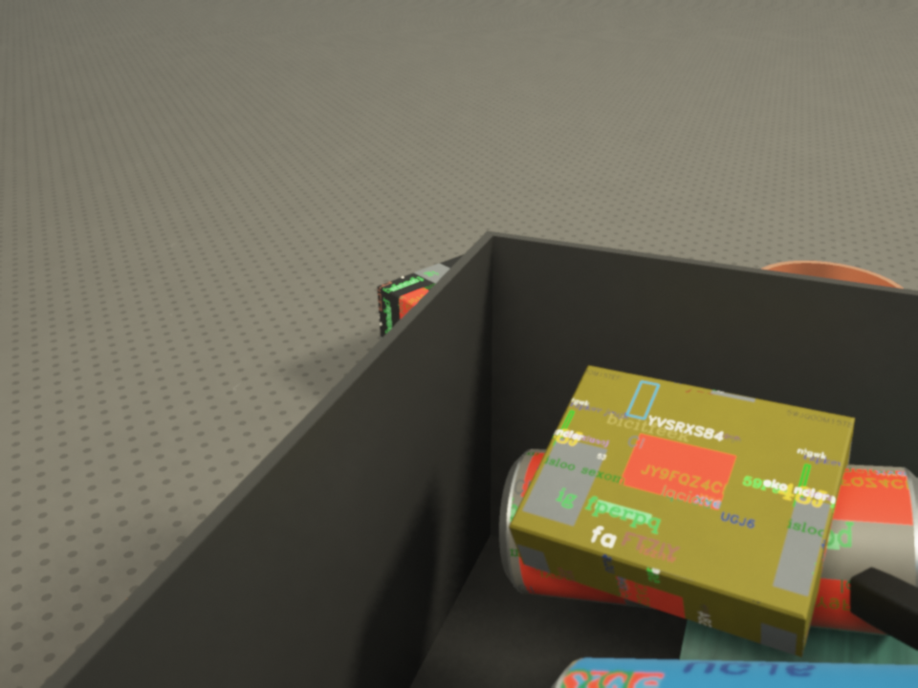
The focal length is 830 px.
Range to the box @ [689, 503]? About 25.4 cm.
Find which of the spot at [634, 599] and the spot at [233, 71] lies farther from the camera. The spot at [233, 71].
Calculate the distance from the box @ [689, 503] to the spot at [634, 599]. About 3.7 cm.
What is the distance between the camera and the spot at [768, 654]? About 27.7 cm.
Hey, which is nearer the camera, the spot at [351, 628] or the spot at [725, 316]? The spot at [351, 628].
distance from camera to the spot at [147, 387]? About 56.4 cm.
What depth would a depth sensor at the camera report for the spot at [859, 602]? About 23.8 cm.
